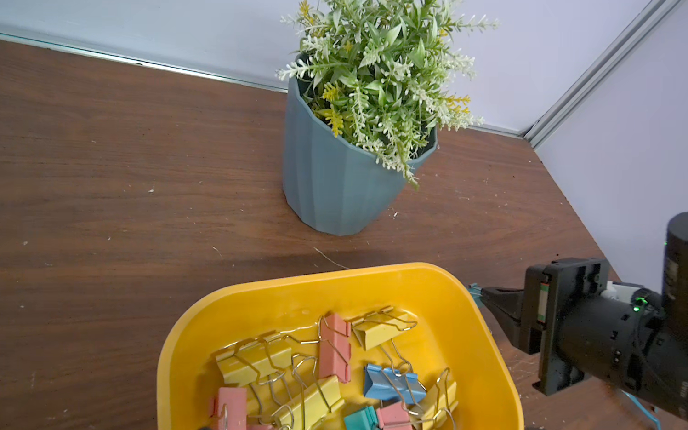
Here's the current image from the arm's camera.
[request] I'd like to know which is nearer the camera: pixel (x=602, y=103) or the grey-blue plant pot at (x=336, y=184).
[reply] grey-blue plant pot at (x=336, y=184)
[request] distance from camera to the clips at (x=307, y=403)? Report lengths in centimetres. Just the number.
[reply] 21.9
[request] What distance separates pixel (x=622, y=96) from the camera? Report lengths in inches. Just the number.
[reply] 21.5
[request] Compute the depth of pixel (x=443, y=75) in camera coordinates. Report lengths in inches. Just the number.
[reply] 8.7
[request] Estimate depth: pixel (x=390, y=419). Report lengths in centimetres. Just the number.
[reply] 23.4
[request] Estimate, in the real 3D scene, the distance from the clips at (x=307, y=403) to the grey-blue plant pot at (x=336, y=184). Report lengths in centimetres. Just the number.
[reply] 16.3
